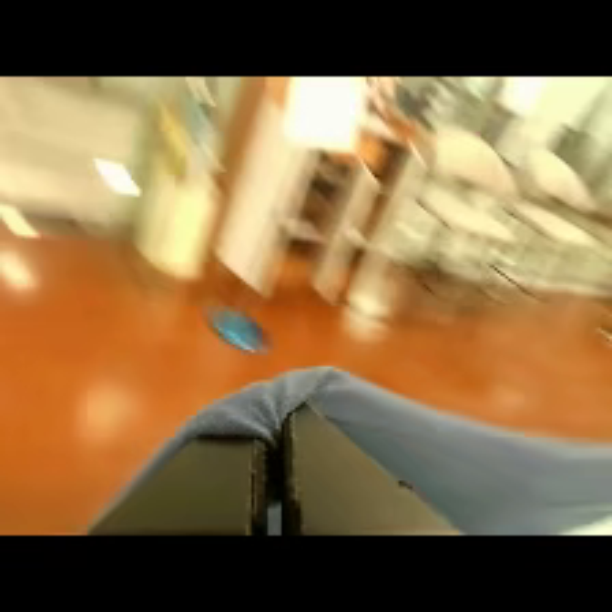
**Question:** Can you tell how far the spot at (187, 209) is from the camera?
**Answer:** Estimated at 372.6 cm.

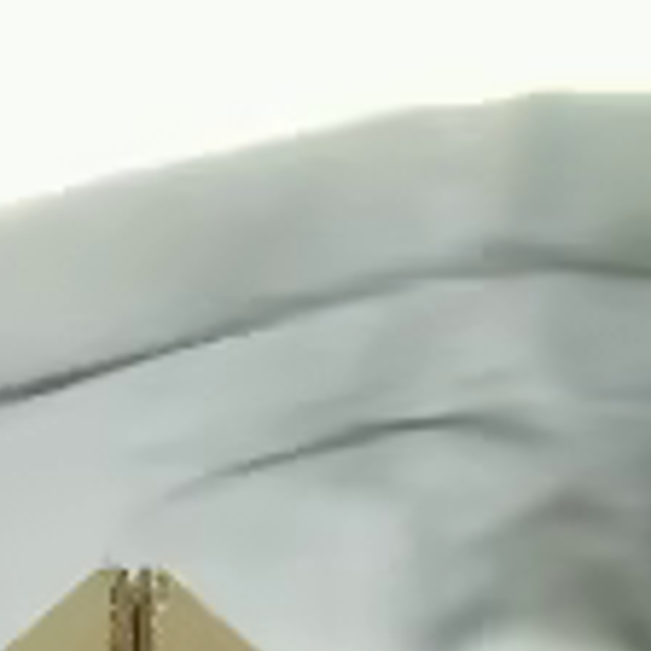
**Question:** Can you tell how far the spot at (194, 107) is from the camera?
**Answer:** Estimated at 34.6 cm.

